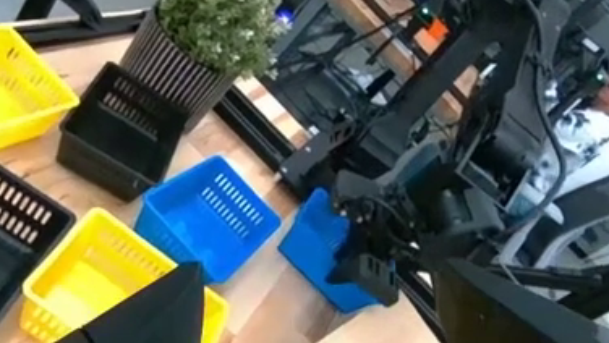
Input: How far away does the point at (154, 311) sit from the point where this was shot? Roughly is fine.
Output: 8 cm.
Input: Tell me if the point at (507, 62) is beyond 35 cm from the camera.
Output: Yes.
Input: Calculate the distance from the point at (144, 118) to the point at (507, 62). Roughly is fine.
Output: 42 cm.
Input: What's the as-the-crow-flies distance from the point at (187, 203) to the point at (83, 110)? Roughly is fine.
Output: 16 cm.
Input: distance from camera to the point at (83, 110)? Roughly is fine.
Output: 58 cm.
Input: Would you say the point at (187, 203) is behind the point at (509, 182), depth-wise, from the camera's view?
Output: Yes.
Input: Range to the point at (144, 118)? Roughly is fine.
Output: 64 cm.
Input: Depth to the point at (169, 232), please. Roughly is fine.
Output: 49 cm.
